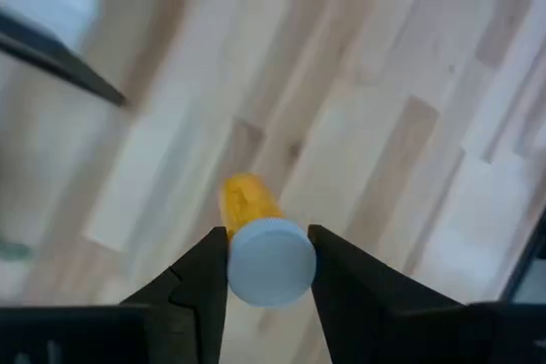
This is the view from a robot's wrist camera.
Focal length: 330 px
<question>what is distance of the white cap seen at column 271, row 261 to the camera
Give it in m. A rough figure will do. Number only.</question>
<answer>0.09</answer>
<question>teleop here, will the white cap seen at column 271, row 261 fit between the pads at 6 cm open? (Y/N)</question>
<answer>Y</answer>
